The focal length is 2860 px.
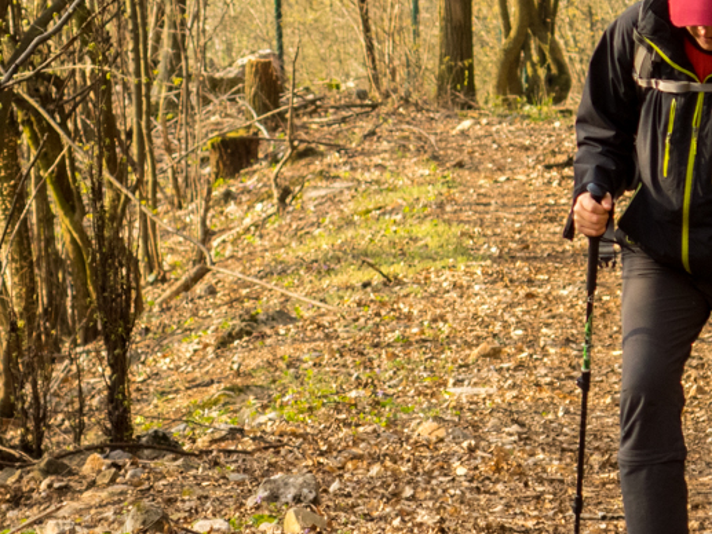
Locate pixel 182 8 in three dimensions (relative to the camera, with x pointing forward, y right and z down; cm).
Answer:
(2957, -180, -267)

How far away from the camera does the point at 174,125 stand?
34.7 m

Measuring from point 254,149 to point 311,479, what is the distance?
2276 centimetres

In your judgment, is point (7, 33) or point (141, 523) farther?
point (7, 33)

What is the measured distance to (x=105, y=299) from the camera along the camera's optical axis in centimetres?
1478

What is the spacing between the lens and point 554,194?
94.9 feet

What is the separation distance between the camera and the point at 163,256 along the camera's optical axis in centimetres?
3049

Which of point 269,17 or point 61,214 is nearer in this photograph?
point 61,214

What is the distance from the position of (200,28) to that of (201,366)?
4.60 m

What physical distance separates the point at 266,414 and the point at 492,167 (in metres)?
16.5

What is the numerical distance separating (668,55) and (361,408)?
7.68 meters

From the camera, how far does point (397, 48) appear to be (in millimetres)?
41877

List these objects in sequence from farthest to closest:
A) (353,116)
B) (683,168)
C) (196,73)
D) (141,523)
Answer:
(353,116), (196,73), (141,523), (683,168)

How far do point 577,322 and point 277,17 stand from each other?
65.2ft

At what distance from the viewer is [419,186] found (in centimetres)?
3018

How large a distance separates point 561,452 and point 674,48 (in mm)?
6036

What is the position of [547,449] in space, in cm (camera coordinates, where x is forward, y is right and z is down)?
(1454, 97, 92)

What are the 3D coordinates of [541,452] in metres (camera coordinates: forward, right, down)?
(14.43, 0.93, 0.93)

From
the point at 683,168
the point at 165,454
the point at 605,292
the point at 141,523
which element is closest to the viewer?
the point at 683,168

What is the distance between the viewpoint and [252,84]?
114ft

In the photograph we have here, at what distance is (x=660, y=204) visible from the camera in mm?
8754

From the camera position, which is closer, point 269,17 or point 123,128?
point 123,128

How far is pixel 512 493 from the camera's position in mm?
13120
